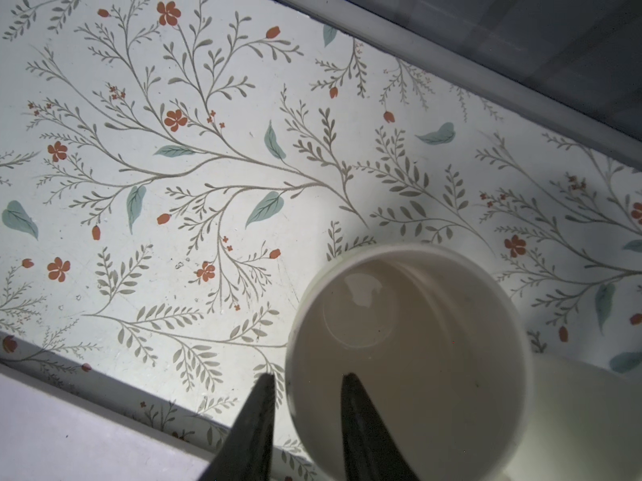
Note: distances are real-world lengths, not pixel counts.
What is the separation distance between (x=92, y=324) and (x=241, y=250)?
11.8 centimetres

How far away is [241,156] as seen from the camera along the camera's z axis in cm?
19.3

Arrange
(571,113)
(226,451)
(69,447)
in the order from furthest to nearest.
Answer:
1. (571,113)
2. (69,447)
3. (226,451)

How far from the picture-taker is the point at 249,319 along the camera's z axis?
0.628 feet

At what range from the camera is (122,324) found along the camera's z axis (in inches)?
7.41

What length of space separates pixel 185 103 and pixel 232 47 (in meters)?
0.052

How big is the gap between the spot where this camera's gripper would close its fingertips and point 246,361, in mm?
111

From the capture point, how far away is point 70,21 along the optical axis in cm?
19.0

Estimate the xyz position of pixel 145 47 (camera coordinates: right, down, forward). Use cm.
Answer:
(-13.1, -13.5, 19.2)

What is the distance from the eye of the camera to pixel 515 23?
0.182 metres

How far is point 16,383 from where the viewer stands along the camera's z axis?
0.180 metres

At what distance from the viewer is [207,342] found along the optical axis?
0.190 meters

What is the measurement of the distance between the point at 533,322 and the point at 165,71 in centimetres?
31.5

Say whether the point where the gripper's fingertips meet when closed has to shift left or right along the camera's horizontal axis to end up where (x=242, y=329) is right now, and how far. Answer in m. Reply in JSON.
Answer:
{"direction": "left", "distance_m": 0.051}

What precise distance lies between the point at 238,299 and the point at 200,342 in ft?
0.130

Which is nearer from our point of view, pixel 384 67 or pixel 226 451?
pixel 226 451

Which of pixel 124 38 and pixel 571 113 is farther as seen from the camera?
pixel 571 113

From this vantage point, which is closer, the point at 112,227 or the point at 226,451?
the point at 226,451

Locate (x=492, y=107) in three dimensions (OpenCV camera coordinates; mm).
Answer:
(124, -91, 199)

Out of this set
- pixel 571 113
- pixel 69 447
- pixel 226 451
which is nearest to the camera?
pixel 226 451

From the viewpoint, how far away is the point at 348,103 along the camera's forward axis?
19.6 centimetres

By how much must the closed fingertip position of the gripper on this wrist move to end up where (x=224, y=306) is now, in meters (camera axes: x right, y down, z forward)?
(-0.064, -0.004, 0.096)

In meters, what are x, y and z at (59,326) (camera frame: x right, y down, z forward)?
(-0.189, 0.058, 0.187)

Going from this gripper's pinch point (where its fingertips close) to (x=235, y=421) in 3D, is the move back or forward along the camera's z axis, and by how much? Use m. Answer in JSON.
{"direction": "back", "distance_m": 0.023}

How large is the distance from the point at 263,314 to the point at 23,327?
174mm

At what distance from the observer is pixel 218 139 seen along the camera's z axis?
7.59 inches

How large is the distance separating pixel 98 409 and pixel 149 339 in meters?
0.051
